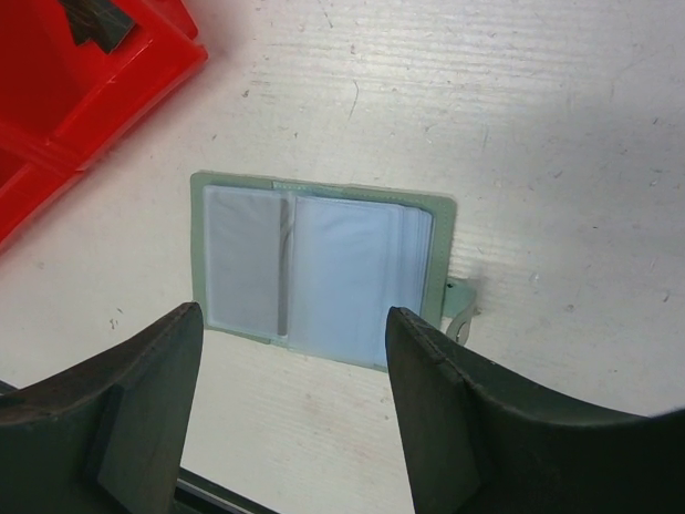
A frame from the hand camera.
As the crow flies, the surface at (149, 37) to the surface at (256, 490) is 0.31 m.
As the crow flies, the surface at (666, 193) to the surface at (303, 202) is 0.17 m.
As the crow flies, the surface at (429, 374) to the surface at (560, 337) is 0.17 m.
The distance between the lens and the surface at (256, 490) is 0.35 m.
Between the surface at (560, 337) and the surface at (548, 423), the lens is nearest to the surface at (548, 423).
